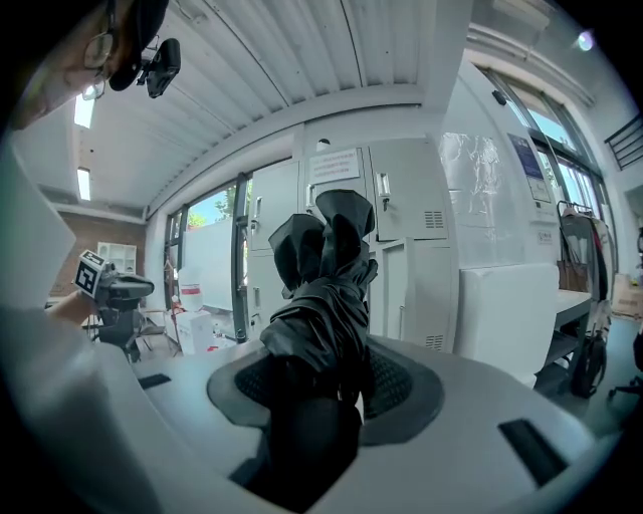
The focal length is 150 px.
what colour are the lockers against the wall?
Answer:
the lockers are a light grey.
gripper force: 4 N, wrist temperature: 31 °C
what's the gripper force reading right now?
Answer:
the gripper force is reading 4 N.
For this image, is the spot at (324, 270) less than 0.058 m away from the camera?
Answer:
no
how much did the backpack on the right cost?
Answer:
can't tell from a photo
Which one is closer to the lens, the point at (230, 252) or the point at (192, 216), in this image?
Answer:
point at (230, 252)
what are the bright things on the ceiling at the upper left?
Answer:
ceiling lights
